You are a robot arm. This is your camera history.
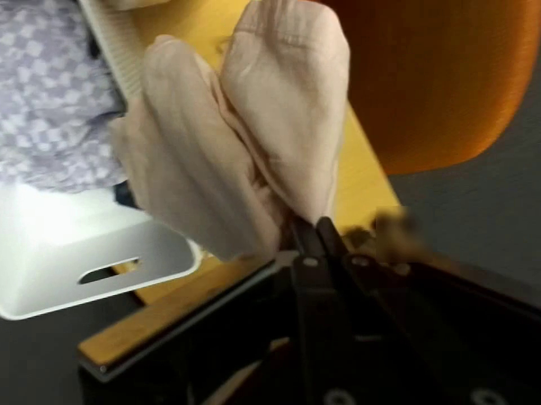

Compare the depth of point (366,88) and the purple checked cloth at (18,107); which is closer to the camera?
The purple checked cloth at (18,107).
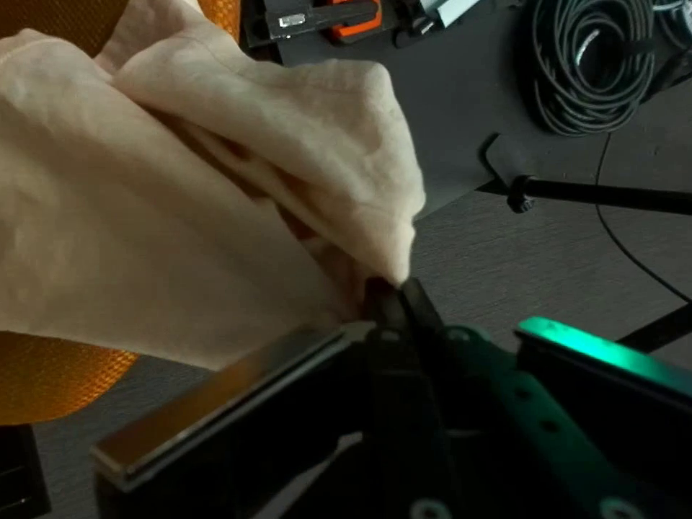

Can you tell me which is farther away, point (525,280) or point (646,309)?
Point (646,309).
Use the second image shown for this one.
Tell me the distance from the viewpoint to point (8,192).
7.3 inches.
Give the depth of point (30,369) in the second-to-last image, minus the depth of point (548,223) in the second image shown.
-45.1 inches.
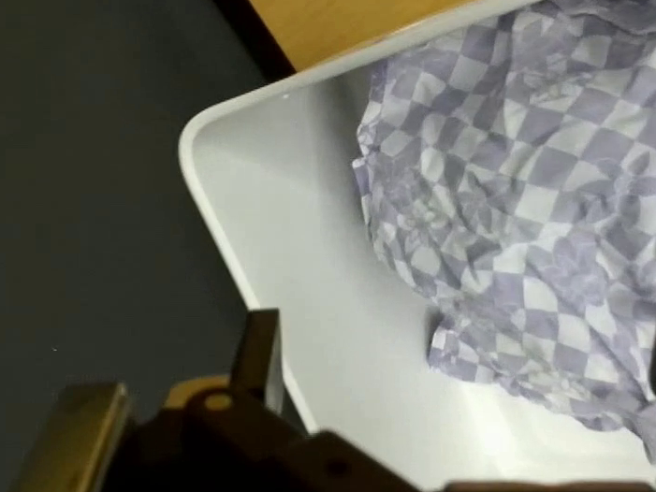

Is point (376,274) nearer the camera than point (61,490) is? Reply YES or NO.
NO.
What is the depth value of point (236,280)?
12.8 inches.
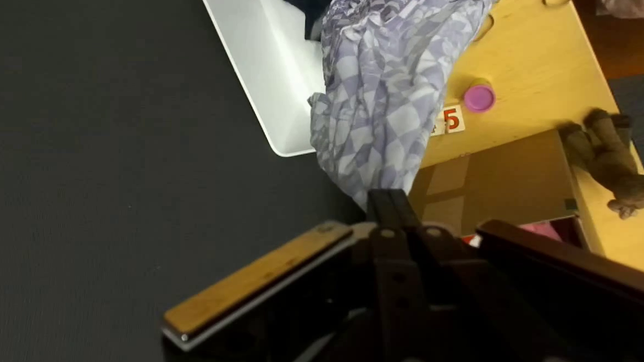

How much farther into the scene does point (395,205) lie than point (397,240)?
1.1 inches.
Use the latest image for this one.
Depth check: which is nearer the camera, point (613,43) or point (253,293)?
Point (253,293).
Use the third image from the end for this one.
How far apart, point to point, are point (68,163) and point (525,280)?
66.8 inches.
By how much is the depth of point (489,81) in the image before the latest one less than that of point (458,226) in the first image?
53.6 inches.
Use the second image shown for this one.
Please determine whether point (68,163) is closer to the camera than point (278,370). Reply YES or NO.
NO.
